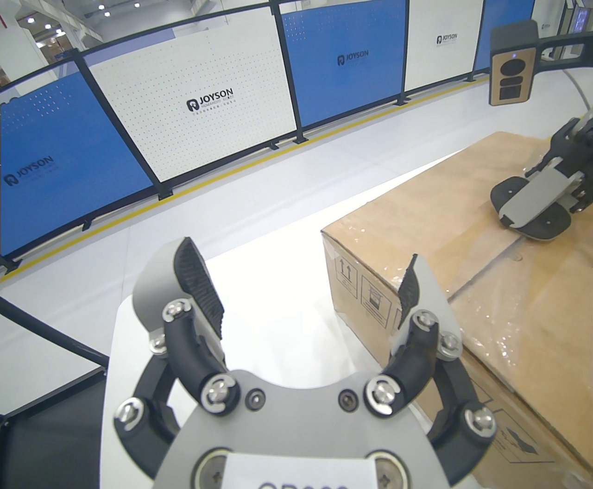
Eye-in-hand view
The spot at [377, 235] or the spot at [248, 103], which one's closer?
The spot at [377, 235], by the look of it.
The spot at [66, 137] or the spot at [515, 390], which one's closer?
The spot at [515, 390], by the look of it.
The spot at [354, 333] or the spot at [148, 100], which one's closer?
The spot at [354, 333], by the look of it.
